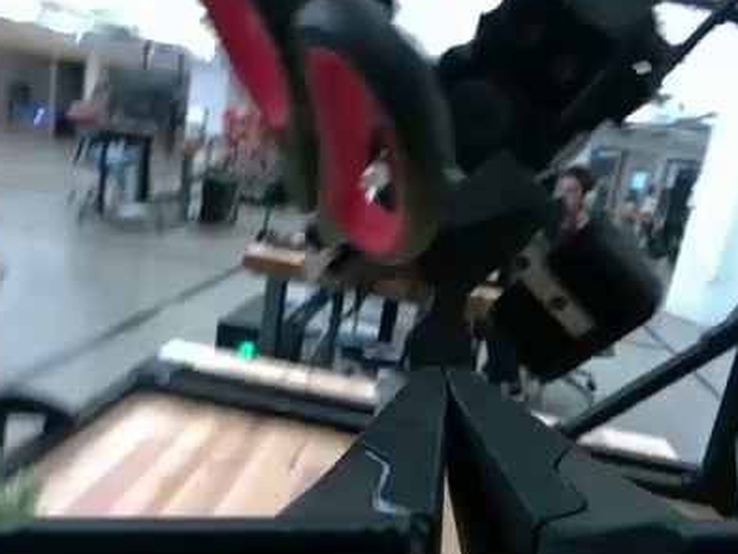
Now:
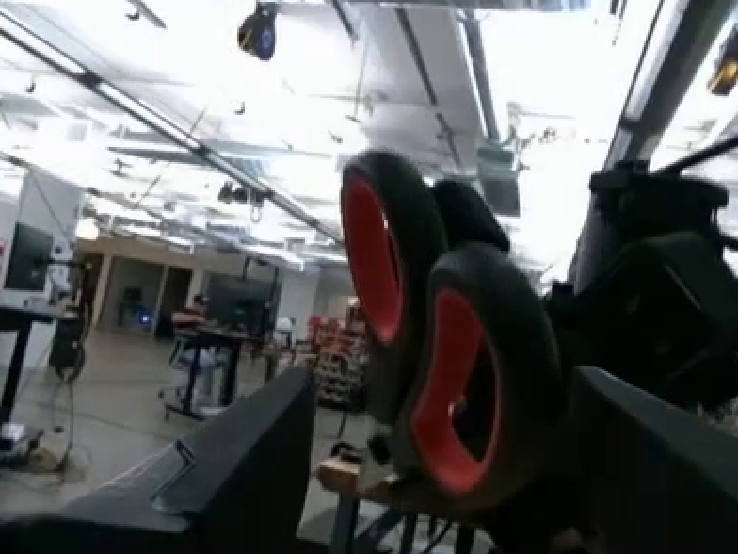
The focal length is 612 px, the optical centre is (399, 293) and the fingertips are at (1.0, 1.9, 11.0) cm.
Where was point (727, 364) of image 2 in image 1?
[627, 79]
